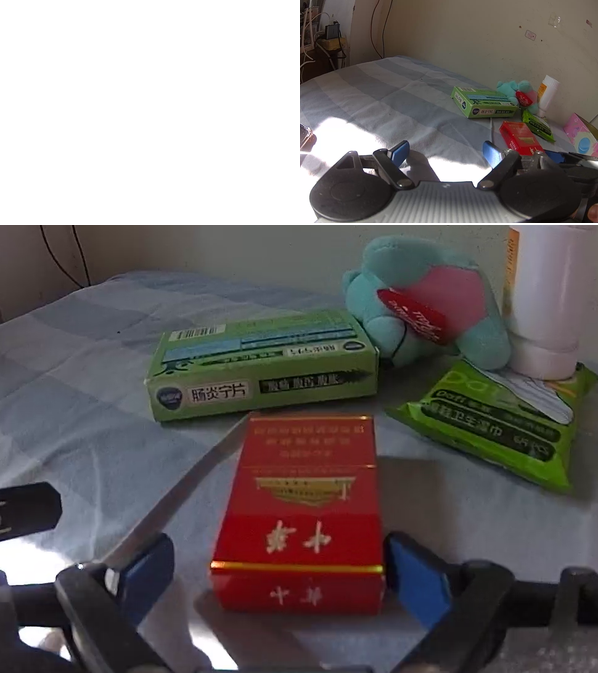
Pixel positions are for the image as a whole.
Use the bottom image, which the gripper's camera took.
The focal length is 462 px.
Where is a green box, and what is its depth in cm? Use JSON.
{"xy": [263, 365], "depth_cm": 23.8}
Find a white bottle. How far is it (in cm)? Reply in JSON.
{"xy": [547, 276], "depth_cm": 18.9}
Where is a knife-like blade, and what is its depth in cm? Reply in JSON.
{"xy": [186, 492], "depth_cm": 21.2}
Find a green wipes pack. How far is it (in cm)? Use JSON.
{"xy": [500, 418], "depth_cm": 20.7}
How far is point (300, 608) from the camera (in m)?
0.151
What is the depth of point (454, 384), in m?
0.230
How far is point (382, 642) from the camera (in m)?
0.144
